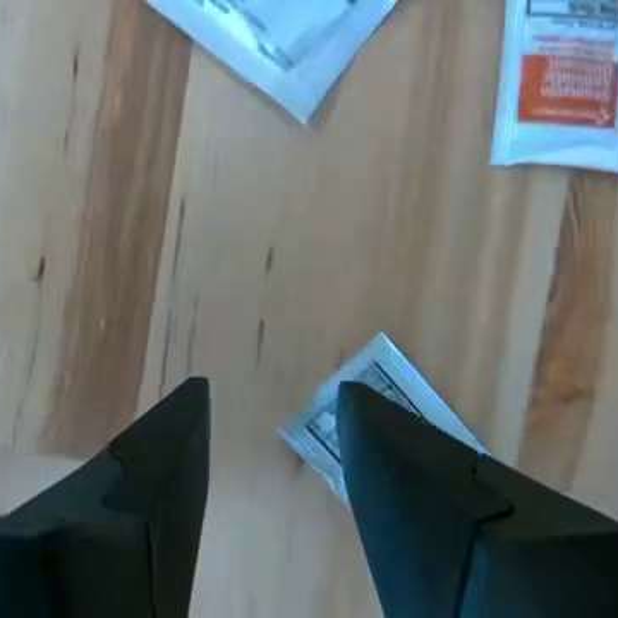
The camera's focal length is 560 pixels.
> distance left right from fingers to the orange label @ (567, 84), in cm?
6.5 cm to the right.
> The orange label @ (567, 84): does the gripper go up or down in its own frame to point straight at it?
Up.
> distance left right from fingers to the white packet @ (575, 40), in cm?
6.7 cm to the right.
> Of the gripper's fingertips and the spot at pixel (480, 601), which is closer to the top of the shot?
The gripper's fingertips.
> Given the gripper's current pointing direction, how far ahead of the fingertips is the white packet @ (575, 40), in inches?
1.7 in.
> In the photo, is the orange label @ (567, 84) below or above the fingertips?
Above.
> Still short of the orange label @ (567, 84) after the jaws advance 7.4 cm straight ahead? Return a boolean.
False
